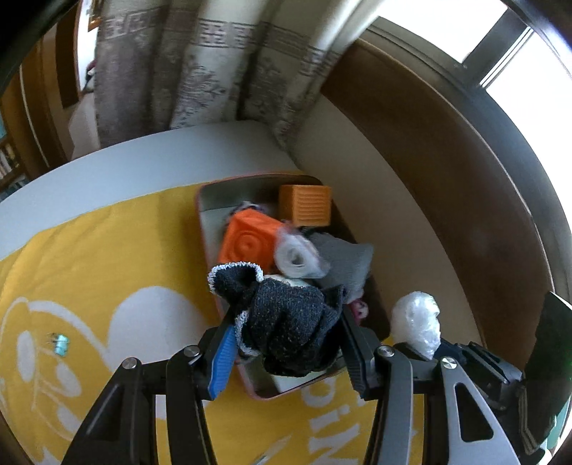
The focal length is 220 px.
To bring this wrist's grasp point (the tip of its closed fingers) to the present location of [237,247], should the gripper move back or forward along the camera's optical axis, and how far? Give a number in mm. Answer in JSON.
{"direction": "forward", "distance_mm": 75}

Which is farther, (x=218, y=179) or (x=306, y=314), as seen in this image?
(x=218, y=179)

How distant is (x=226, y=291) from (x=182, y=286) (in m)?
0.15

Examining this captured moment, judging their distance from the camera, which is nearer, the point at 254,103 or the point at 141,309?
the point at 141,309

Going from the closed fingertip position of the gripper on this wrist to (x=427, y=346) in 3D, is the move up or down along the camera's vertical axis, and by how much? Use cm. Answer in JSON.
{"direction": "down", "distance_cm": 3.5}

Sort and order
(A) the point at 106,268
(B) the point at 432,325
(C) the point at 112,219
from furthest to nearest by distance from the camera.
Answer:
1. (C) the point at 112,219
2. (A) the point at 106,268
3. (B) the point at 432,325

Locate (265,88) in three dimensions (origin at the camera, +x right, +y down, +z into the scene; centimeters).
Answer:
(-4.5, -30.7, 32.8)

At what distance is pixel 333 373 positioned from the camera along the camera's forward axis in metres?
0.19

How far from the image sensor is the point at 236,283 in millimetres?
111

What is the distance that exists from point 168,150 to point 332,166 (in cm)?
28.7

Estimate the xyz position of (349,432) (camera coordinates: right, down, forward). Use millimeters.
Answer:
(76, 231, 202)

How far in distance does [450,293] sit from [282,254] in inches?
8.19

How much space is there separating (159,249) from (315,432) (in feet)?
0.97

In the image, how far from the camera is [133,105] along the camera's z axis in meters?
0.30

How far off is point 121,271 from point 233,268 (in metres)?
0.19

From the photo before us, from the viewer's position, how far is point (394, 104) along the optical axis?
0.629ft

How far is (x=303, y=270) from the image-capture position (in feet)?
0.65

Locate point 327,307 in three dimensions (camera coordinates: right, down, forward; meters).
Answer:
(0.019, 0.028, 0.105)

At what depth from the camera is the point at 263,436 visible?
7.06 inches

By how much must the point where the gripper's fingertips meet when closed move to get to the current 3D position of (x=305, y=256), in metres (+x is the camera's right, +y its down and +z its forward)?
(0.014, -0.030, 0.066)

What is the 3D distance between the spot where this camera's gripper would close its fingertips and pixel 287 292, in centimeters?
3.1

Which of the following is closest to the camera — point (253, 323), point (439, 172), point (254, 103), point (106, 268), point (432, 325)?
point (253, 323)

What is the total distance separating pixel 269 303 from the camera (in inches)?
3.75

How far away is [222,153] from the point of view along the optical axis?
34.9 cm

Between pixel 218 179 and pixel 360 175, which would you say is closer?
pixel 360 175

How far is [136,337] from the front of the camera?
18.7cm

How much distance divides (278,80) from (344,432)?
1.788 feet
